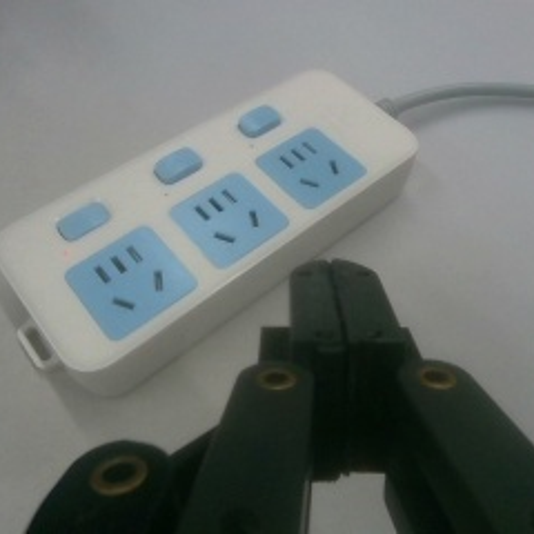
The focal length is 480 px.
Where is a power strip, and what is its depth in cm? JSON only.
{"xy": [205, 223], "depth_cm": 17.8}
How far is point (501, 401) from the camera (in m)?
0.181
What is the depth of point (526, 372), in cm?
18.7
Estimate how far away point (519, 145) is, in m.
0.250
